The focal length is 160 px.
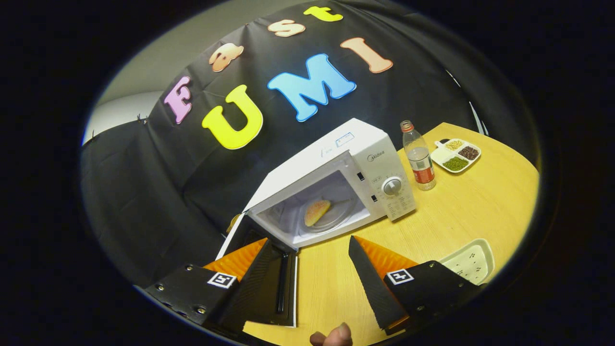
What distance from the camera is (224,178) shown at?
2.525ft

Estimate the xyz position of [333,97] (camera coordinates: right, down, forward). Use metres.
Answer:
(0.105, -0.379, 0.562)

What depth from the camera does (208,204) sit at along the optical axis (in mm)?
780

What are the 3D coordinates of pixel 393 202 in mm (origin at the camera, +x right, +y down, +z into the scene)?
(194, 65, 307)

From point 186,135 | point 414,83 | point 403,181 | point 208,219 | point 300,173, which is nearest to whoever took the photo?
point 403,181

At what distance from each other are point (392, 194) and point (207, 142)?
863 mm

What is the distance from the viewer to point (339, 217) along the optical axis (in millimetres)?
443

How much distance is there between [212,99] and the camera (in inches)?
23.06

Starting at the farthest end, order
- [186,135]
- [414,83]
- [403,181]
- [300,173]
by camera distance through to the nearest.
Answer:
[186,135]
[414,83]
[300,173]
[403,181]

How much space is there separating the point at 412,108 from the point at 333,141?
471mm

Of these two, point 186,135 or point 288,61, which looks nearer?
point 288,61

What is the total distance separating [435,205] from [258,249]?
0.412 metres

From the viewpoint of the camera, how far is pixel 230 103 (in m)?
0.597

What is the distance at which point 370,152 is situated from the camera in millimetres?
263

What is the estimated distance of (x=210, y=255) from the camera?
774 millimetres

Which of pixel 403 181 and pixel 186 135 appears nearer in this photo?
pixel 403 181

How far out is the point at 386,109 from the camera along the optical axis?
0.539m

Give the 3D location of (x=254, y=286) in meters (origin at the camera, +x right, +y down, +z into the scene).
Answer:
(-0.038, 0.089, 0.078)

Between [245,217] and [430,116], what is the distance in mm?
869

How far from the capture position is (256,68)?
0.518 m

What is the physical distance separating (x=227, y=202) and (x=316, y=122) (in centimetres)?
69.6

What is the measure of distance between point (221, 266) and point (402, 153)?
68.7 centimetres

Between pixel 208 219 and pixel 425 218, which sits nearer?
pixel 425 218
